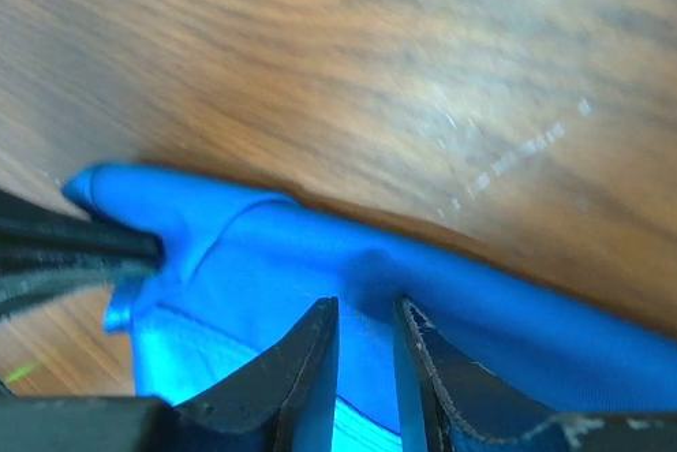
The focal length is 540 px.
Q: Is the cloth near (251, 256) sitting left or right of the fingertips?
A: left
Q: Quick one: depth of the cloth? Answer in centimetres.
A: around 17.8 centimeters
